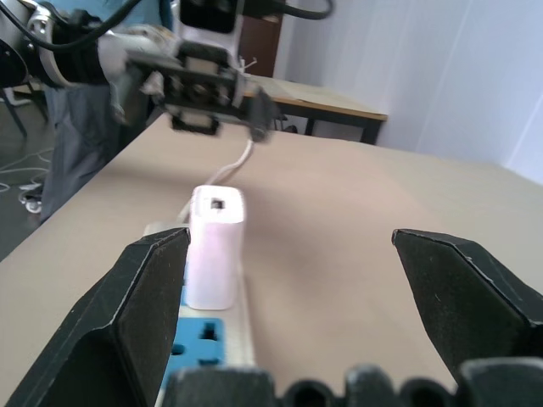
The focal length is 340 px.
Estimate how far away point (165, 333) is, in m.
0.078
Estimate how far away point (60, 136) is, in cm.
91.6
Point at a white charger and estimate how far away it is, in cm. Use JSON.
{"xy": [202, 286], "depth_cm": 17.6}
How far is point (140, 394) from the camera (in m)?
0.063
